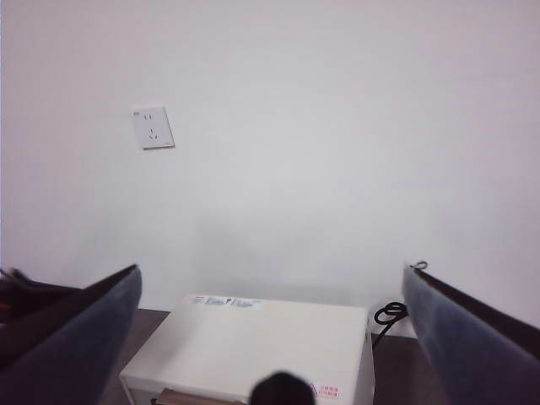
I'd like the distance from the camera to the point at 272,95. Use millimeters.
708 mm
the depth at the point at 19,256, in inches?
44.1 in
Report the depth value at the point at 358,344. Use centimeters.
56.5 cm
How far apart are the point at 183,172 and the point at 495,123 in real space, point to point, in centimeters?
60.3 cm
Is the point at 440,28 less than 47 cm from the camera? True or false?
false
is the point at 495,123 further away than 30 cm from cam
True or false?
true
